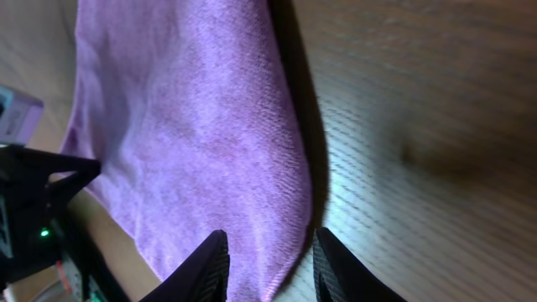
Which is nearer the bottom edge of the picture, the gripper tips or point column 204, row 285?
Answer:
Point column 204, row 285 is nearer the bottom of the picture than the gripper tips.
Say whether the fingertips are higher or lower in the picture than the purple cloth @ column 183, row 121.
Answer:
The fingertips are lower in the picture.
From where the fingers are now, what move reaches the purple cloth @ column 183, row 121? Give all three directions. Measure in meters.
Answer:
Should be 0.056 m left, 0.012 m up and 0.103 m forward.
